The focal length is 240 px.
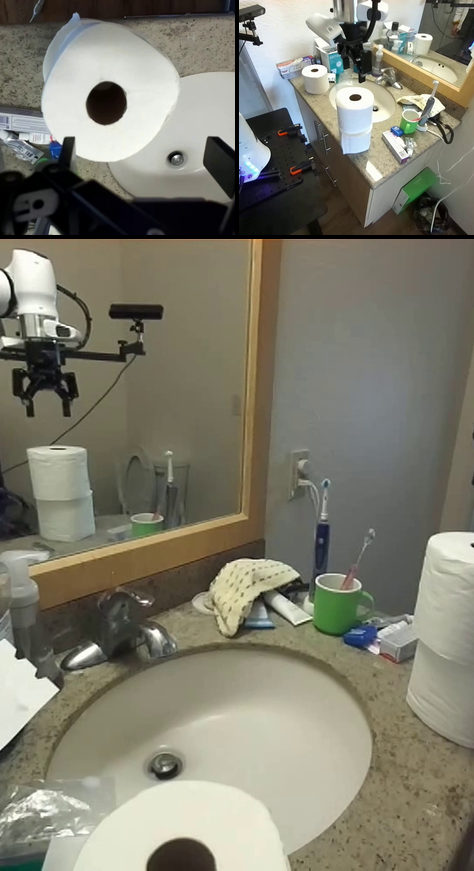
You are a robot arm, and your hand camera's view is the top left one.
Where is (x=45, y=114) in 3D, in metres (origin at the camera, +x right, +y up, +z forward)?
(-0.069, 0.003, 0.223)

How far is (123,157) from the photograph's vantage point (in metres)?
0.254

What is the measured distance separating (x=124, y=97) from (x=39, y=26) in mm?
256

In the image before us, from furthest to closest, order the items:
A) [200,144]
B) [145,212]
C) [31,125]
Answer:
1. [200,144]
2. [31,125]
3. [145,212]

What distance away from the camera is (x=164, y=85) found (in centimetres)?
22.4

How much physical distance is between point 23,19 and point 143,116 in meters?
1.149

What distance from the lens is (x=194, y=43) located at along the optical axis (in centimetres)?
44.5

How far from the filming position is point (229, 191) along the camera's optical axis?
0.456 ft

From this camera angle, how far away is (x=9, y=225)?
0.078m

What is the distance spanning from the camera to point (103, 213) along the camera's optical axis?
0.080 meters

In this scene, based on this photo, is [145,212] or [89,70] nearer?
[145,212]

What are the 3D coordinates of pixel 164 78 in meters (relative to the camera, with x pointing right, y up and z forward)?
(0.042, 0.035, 0.221)

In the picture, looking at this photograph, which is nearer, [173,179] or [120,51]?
[120,51]

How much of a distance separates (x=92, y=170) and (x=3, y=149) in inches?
7.68

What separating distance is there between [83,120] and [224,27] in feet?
1.125

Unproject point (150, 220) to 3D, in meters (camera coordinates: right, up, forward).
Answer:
(0.010, -0.032, 0.076)

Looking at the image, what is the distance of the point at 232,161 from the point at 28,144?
0.415 m

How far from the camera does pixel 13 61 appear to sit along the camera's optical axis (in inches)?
16.35

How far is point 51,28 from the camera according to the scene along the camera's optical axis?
1.323 ft

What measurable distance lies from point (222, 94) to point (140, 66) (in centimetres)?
34.9

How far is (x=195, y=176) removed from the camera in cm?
71.4

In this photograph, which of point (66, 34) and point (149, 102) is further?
point (66, 34)

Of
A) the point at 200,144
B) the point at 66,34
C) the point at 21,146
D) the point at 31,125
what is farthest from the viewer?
the point at 200,144
